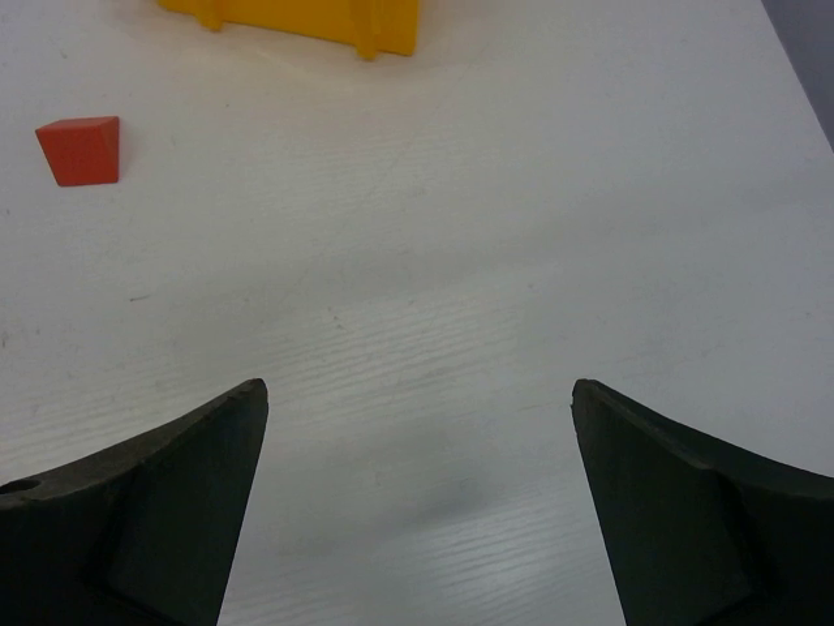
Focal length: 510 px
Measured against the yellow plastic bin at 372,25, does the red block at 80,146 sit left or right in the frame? left
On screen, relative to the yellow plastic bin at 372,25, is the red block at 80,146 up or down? down
